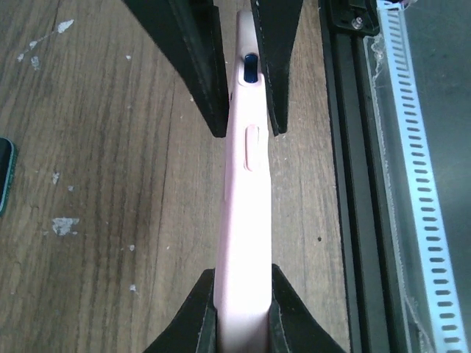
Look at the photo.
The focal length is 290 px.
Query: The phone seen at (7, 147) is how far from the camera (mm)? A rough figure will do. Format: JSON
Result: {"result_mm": 240}
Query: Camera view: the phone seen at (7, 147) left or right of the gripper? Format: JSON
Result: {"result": "left"}
